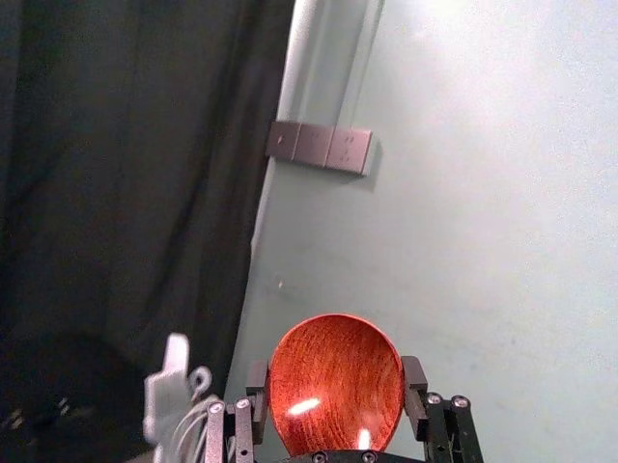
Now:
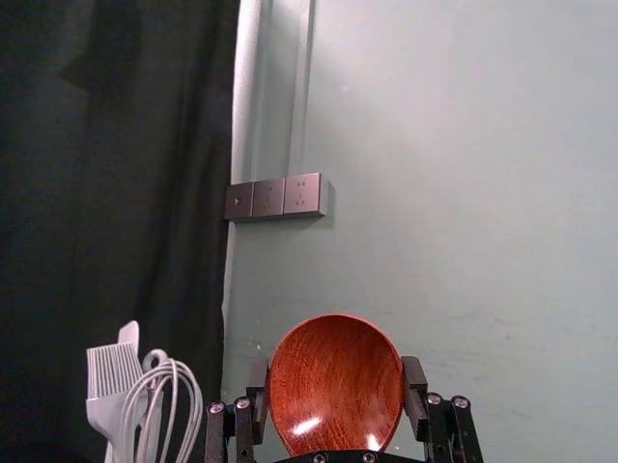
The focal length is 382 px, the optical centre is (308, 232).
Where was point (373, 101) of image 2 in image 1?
[447, 61]
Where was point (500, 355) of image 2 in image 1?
[500, 354]
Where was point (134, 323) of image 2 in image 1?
[184, 339]
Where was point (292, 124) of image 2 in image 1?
[352, 65]
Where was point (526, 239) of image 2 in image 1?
[563, 257]
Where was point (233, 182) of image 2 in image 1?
[279, 118]
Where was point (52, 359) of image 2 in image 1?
[98, 269]
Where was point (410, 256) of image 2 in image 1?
[442, 241]
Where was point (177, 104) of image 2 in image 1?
[232, 22]
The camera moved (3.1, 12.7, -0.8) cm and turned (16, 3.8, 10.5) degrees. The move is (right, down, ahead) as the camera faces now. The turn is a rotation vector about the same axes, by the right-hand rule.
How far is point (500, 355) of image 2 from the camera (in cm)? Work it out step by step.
In image 1: (500, 354)
Lens distortion: small
Without the rotation = (500, 354) rotated by (-16, -3.8, -10.5) degrees = (522, 438)
Disparity in y = 438 - 355 = 83 px
Pixels from centre = 438 - 232 = 206 px
Depth = (focal length * move down - pixels from centre * move ahead) / disparity = (382 * 12.7 - 206 * (-0.8)) / 83 = (4851.4 - (-164.8)) / 83 = 5016.2 / 83 = 60.4 cm
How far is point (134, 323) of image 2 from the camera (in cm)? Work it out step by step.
In image 1: (184, 339)
Lens distortion: small
Without the rotation = (184, 339) rotated by (-16, -3.8, -10.5) degrees = (172, 500)
Disparity in y = 500 - 323 = 177 px
Pixels from centre = 500 - 232 = 268 px
Depth = (focal length * move down - pixels from centre * move ahead) / disparity = (382 * 12.7 - 268 * (-0.8)) / 177 = (4851.4 - (-214.4)) / 177 = 5065.8 / 177 = 28.6 cm
